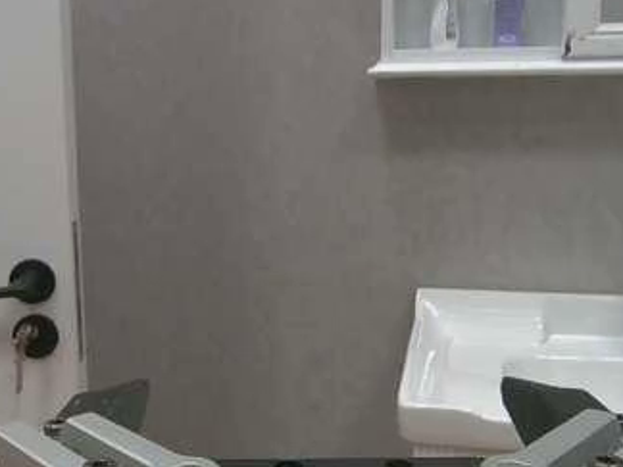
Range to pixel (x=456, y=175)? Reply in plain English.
The range from the camera to pixel (x=456, y=175) is 1260 mm.

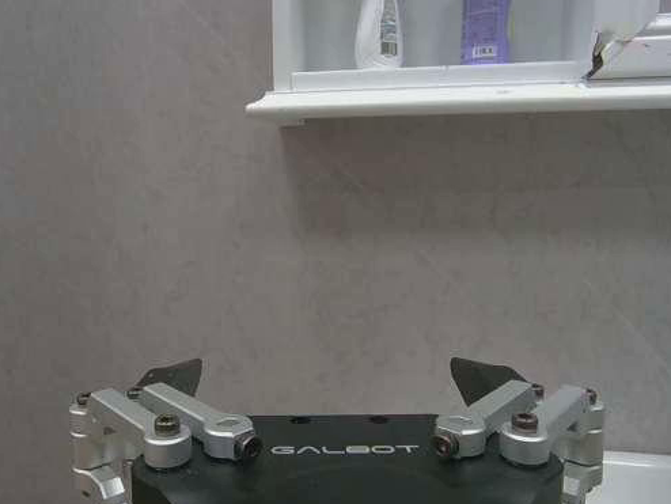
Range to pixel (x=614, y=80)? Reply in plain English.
The range from the camera to pixel (x=614, y=80) is 445 mm.

